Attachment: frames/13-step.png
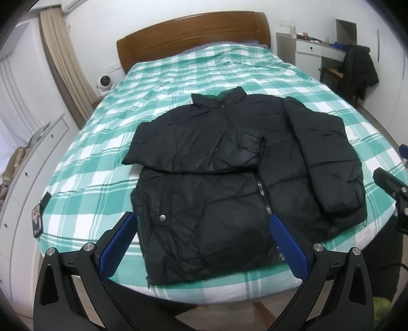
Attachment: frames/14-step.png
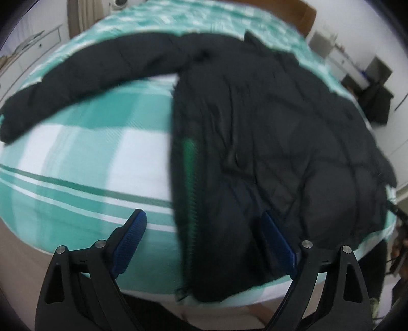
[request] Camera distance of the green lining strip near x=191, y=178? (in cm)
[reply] Looks like 12.6 cm.
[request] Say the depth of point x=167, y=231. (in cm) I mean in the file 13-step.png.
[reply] 27.3 cm, roughly.
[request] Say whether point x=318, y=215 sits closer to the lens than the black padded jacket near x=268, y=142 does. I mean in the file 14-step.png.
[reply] yes
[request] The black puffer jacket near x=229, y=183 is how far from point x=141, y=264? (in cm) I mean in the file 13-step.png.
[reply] ~24.4 cm
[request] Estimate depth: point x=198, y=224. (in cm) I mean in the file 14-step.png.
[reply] It's 11.6 cm away.
